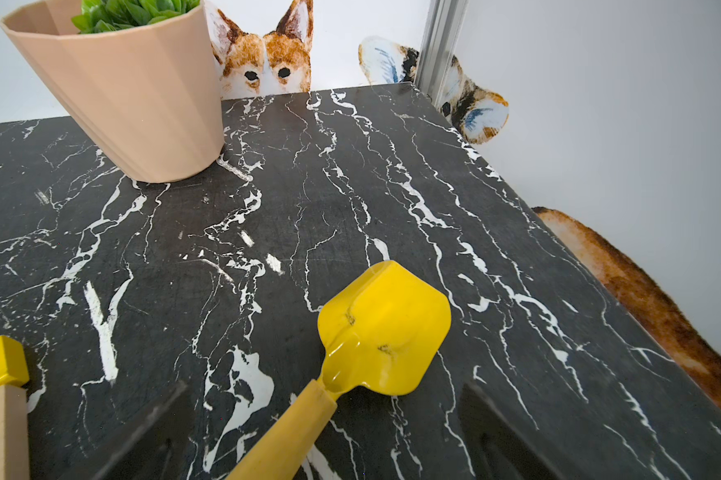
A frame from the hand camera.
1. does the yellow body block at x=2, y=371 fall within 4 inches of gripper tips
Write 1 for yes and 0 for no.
0
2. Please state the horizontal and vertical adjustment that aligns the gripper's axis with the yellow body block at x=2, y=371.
7.1 inches left; 1.6 inches down
